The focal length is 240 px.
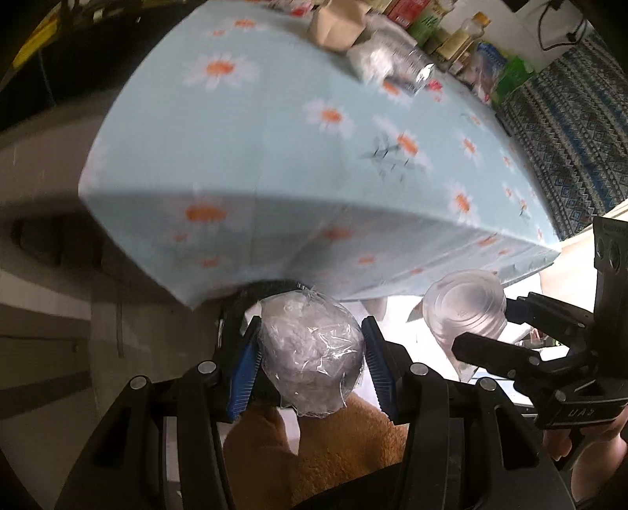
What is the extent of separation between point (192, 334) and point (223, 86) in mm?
873

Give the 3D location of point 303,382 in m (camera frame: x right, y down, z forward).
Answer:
(-0.004, 0.047, 0.087)

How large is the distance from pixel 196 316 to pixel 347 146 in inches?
34.12

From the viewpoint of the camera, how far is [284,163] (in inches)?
5.21

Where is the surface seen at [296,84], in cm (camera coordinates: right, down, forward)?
(-1.5, -14.4, 15.9)

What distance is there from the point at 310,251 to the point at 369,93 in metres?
0.173

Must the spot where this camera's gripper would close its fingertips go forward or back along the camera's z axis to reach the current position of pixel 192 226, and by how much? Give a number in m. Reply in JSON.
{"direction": "forward", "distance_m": 0.020}

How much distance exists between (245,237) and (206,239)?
3.2cm

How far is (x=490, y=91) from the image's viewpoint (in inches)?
15.49

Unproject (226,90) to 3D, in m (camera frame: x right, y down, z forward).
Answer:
(-0.063, -0.123, 0.133)

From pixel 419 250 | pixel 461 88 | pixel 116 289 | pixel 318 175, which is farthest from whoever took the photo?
pixel 116 289

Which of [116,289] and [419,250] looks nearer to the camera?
[419,250]

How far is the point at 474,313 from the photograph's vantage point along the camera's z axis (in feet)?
0.425

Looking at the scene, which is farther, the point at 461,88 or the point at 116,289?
the point at 116,289

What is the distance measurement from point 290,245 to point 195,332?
78.3 centimetres

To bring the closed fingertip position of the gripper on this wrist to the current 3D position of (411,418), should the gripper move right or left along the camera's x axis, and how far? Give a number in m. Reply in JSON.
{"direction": "right", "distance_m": 0.031}

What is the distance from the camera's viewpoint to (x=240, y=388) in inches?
2.89

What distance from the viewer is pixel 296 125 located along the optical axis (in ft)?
0.473

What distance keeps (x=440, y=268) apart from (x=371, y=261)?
6.77 inches

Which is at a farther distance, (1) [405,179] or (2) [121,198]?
(1) [405,179]

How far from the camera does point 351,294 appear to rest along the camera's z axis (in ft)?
1.798

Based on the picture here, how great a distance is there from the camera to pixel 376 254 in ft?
0.853

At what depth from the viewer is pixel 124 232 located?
13.3 cm

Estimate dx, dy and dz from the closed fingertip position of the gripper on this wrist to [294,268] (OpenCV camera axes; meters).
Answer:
(-0.027, -0.026, 0.188)

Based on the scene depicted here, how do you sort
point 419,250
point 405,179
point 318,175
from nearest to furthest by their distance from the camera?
point 318,175, point 405,179, point 419,250

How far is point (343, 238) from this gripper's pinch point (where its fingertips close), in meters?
0.097

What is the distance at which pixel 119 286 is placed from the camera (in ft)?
2.381
